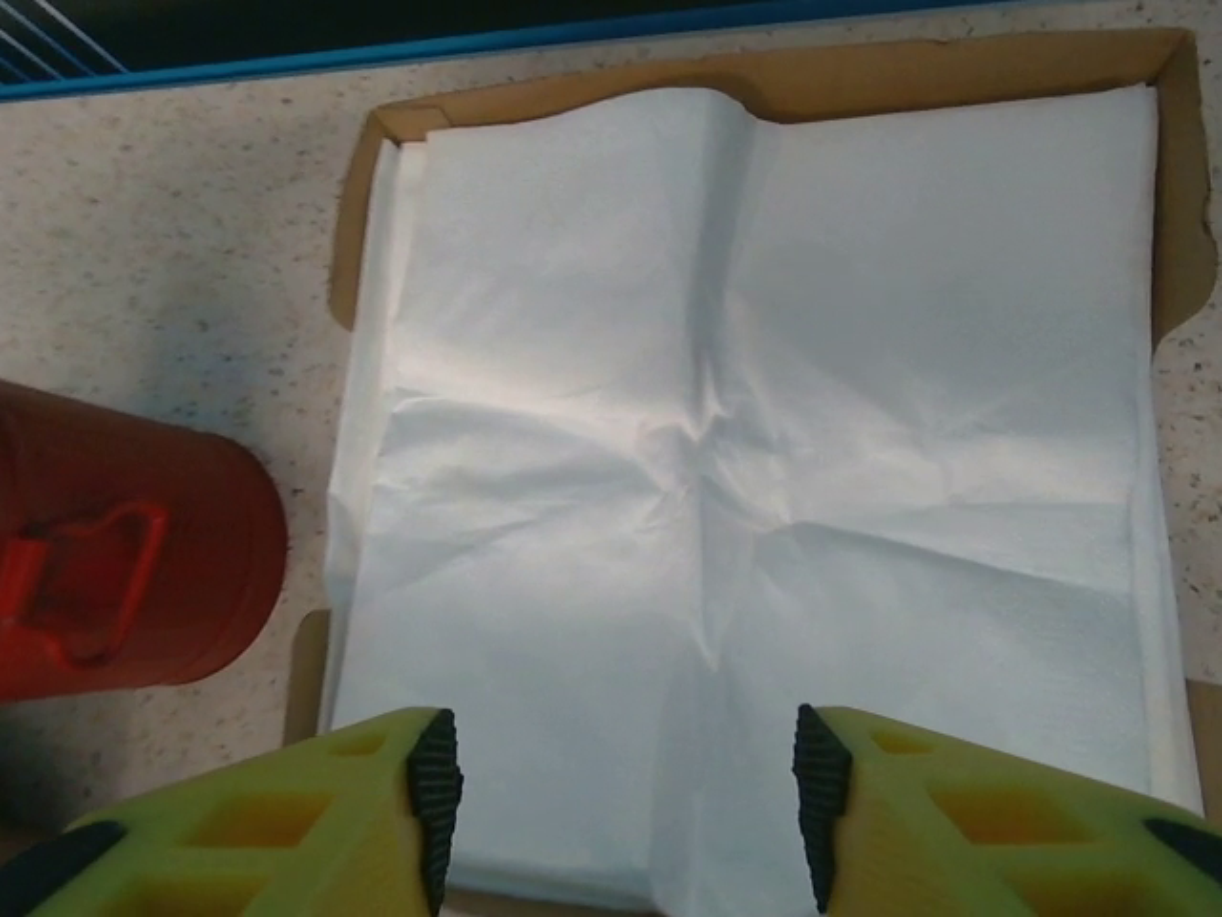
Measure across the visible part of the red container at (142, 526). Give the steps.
Real size ≈ 8.1 cm
Edge pixels: (143, 419), (143, 684)
Size in pixels = 684 − 419 = 265 px
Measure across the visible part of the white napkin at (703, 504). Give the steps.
Real size ≈ 20.9 cm
Edge pixels: (332, 528), (1155, 476)
Size in pixels = √((1155 − 332)² + (528 − 476)²) = 825 px
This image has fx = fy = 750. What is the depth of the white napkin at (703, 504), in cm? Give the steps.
Distance = focal length × real size ÷ size in pixels = 750 × 20.9 ÷ 825 = 19.0 cm
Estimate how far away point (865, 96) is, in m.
0.191
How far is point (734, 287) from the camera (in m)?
0.192
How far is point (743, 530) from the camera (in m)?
0.184
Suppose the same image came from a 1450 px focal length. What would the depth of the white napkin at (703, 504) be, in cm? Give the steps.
Distance = focal length × real size ÷ size in pixels = 1450 × 20.9 ÷ 825 = 36.7 cm
